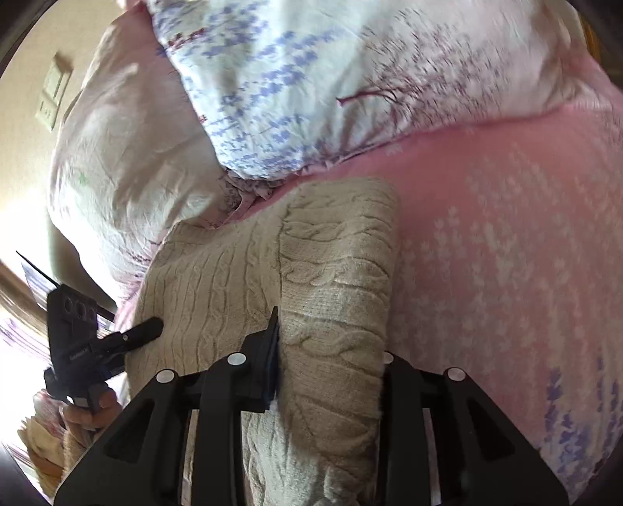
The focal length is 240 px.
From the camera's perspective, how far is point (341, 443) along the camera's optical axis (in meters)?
0.061

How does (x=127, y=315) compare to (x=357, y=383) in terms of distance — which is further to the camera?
(x=127, y=315)

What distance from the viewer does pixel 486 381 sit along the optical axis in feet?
0.252

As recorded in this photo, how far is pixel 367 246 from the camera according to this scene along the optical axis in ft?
0.329

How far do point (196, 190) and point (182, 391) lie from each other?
0.759ft

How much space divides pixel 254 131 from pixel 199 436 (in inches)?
8.22

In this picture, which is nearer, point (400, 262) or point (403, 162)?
point (400, 262)

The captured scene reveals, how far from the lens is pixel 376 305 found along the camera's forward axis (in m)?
0.087

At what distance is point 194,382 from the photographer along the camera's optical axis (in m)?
0.070

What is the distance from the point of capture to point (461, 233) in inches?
4.83

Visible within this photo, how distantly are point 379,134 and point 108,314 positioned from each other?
1.071 m

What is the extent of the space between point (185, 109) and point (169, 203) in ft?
0.363

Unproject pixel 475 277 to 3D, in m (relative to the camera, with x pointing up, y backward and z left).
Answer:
(-0.013, -0.106, -0.088)

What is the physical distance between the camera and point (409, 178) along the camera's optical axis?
6.62 inches

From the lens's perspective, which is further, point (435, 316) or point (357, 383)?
point (435, 316)

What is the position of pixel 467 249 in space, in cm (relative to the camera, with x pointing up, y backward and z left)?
(0.2, -11.6, -8.9)

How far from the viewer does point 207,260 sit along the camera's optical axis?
0.177m

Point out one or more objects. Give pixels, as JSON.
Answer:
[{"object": "wall switch plate", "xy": [52, 97]}]
